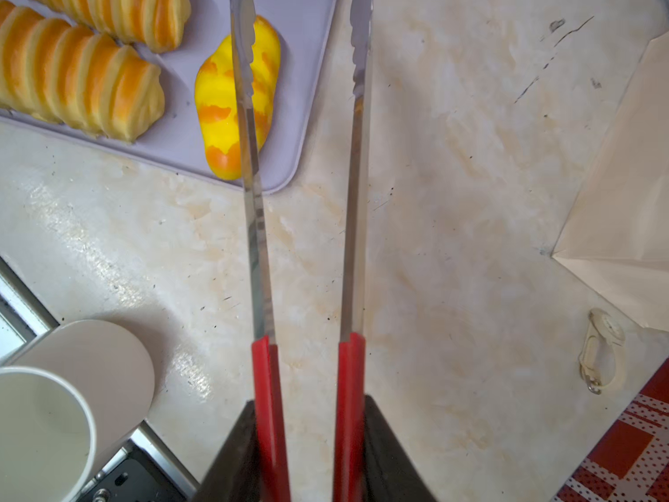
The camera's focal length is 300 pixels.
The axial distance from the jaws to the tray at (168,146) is 7.8 inches.
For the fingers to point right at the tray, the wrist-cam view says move up.
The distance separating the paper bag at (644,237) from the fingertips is 13.1 inches.
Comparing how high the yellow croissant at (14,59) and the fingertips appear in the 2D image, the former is higher.
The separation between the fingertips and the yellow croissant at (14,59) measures 10.7 inches.
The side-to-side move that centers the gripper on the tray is 4.5 inches to the left.
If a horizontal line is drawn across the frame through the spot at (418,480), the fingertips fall above it.
